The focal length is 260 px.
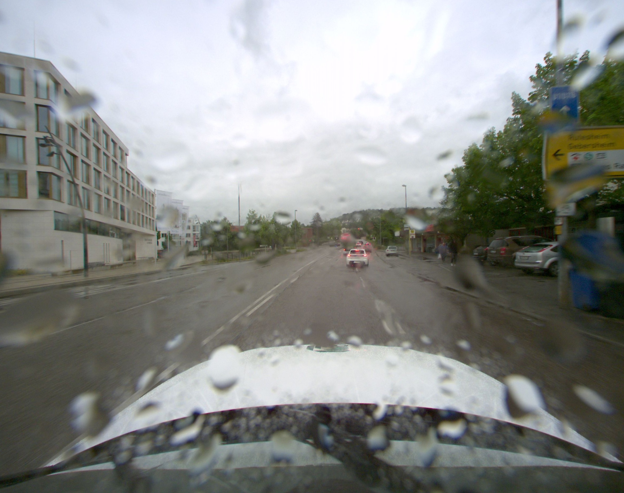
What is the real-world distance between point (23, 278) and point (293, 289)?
3228cm

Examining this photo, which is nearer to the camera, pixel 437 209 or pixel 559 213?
pixel 559 213

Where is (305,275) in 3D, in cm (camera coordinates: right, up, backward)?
(-30, -157, -1400)

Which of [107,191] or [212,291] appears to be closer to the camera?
[212,291]

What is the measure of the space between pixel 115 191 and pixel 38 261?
822 inches

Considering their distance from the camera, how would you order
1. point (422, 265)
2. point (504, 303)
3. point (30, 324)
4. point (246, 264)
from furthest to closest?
point (246, 264), point (422, 265), point (504, 303), point (30, 324)

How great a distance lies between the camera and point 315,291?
8.78 metres

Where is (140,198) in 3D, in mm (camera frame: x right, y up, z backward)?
(-36836, 10288, -57332)

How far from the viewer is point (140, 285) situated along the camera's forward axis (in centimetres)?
1168

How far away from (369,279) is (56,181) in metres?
34.7

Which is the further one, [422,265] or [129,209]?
[129,209]

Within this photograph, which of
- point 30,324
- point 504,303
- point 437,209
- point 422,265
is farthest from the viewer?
point 437,209

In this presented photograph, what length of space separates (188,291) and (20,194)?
2967 centimetres

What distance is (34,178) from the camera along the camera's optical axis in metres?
26.4

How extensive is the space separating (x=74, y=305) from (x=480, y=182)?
2432 cm

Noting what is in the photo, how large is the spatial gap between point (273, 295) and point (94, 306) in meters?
4.89

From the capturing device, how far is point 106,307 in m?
7.22

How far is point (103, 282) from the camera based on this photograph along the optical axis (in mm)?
13700

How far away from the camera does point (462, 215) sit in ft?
83.8

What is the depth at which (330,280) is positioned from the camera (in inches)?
469

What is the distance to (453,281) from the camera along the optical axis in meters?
10.9

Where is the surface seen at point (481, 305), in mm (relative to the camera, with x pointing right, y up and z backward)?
(4600, -1575, -6688)

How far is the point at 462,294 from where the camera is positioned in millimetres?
8265
